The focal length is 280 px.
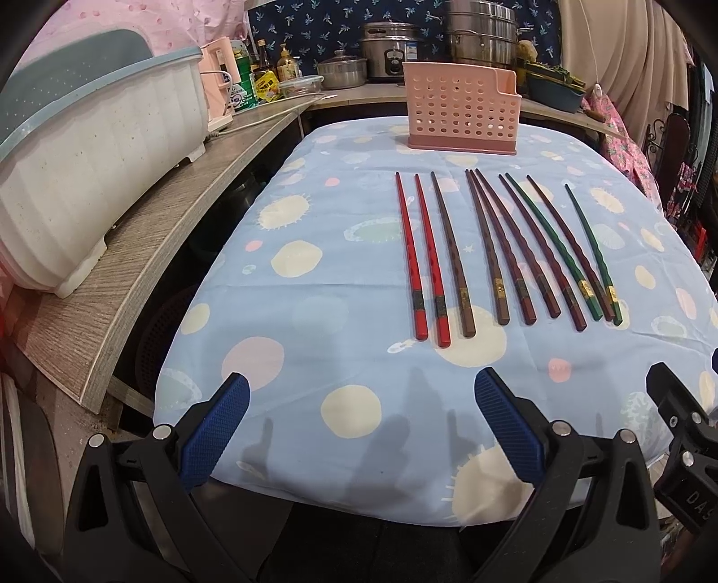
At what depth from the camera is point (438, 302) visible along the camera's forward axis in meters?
0.195

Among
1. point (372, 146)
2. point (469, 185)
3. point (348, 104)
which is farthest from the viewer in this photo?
point (348, 104)

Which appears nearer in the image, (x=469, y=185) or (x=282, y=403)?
(x=282, y=403)

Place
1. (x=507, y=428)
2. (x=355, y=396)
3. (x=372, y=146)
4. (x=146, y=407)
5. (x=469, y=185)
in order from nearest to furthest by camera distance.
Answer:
(x=507, y=428) < (x=355, y=396) < (x=146, y=407) < (x=469, y=185) < (x=372, y=146)

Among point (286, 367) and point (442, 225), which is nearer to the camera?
point (286, 367)

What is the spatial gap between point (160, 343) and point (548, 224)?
68.3 centimetres

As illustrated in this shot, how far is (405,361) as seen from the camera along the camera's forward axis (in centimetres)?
17.1

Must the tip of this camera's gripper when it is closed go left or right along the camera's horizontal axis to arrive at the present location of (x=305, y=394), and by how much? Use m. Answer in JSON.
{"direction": "left", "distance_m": 0.034}

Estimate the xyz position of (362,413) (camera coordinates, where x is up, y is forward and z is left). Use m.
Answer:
(-0.072, 0.151, -0.002)

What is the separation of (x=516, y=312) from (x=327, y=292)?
0.484 feet

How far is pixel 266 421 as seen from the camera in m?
0.152

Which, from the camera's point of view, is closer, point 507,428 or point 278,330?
point 507,428

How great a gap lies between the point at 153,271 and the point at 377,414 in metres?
0.200

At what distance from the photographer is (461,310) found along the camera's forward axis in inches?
7.51

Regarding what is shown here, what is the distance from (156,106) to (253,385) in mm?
347

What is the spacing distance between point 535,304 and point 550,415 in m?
0.089

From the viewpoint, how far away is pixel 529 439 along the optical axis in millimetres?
63

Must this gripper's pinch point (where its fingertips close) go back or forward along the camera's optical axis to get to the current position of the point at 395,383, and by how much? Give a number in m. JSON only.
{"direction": "forward", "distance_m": 0.031}

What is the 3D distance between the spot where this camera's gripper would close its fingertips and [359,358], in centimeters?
4.7

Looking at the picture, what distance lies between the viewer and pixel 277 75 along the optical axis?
83.5cm

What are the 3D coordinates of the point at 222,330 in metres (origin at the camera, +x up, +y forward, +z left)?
(-0.033, 0.204, 0.112)

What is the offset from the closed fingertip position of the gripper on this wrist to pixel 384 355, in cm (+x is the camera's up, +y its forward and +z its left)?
(-0.8, 4.5, -1.6)

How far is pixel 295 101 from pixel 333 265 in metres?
0.584

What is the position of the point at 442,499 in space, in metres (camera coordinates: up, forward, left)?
(-0.112, 0.112, -0.044)

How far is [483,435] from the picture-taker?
0.429 feet

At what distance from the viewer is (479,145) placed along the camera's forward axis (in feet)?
1.209

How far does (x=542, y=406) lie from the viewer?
13.4 centimetres
